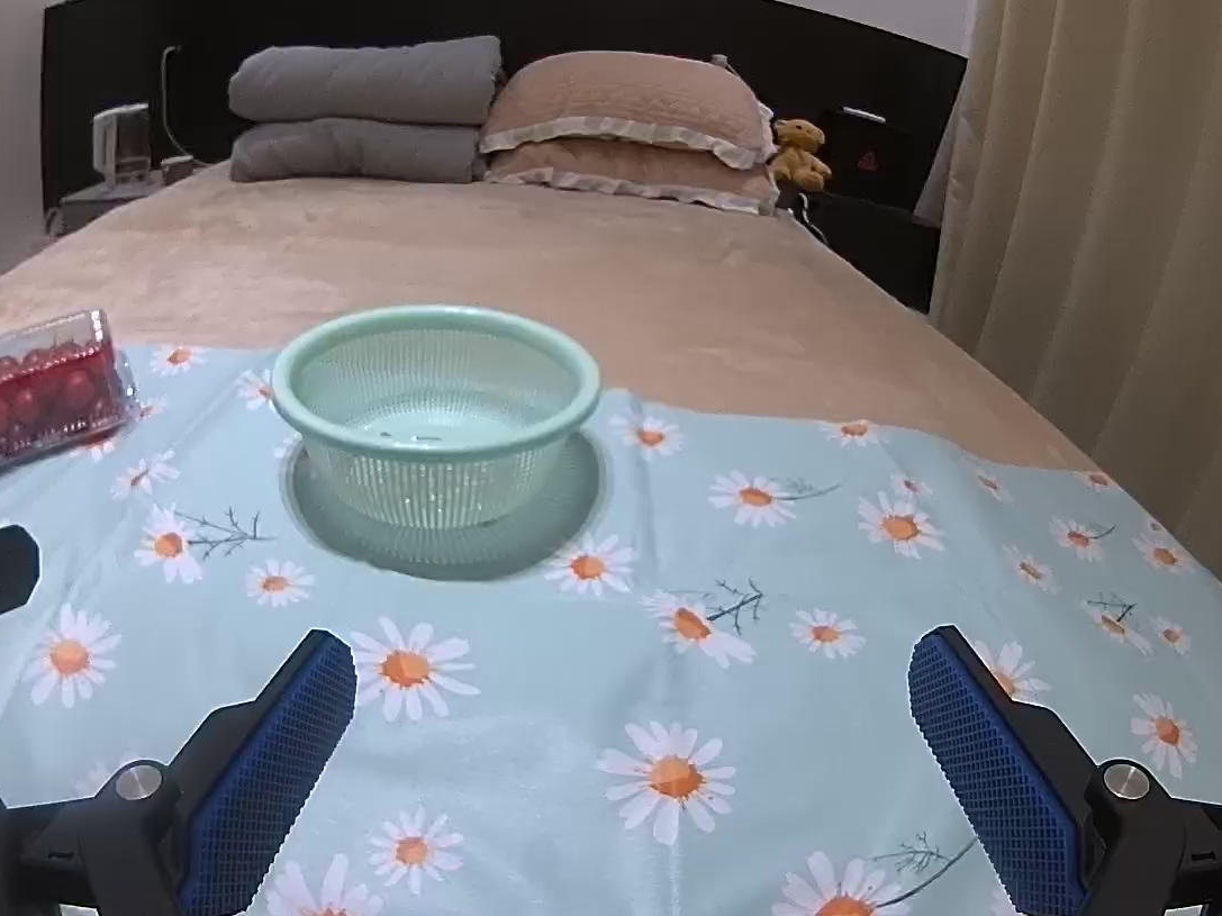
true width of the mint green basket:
17 cm
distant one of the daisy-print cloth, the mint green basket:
The mint green basket
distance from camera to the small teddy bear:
178 cm
